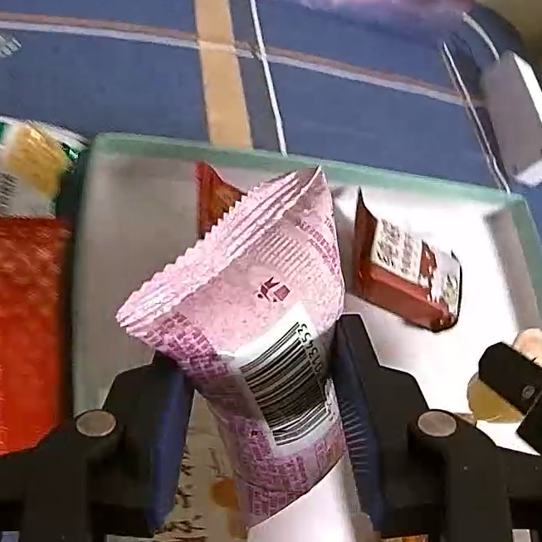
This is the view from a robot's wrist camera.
**How wide should I open the fingers to get around the dark red packet at (x=407, y=272)?
Options: 0.092 meters | 0.188 meters | 0.045 meters**
0.045 meters

**The pink snack bag at (x=254, y=301) and the dark red packet at (x=407, y=272): which is further from the camera?
Options: the dark red packet | the pink snack bag**
the dark red packet

**Measure the straight-line distance from the pink snack bag at (x=254, y=301) to the dark red packet at (x=407, y=272).
Options: 0.104 meters | 0.062 meters | 0.177 meters**
0.177 meters

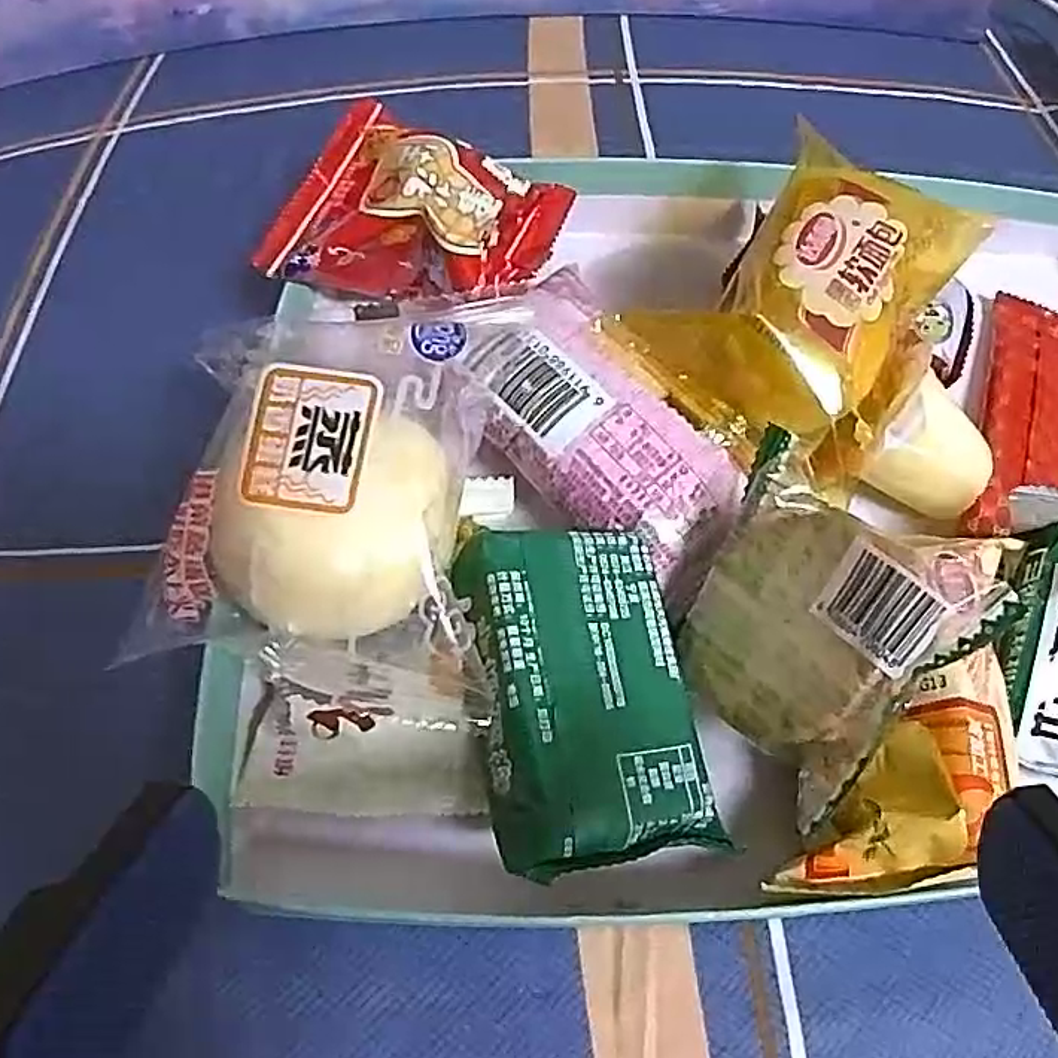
**The red packet at (x=413, y=207) and the round bun at (x=331, y=543): which is further from the camera?
Options: the red packet | the round bun**
the red packet

**Measure the straight-line distance from the red packet at (x=413, y=207) to the round bun at (x=331, y=543).
Options: 0.058 meters | 0.082 meters | 0.116 meters**
0.116 meters

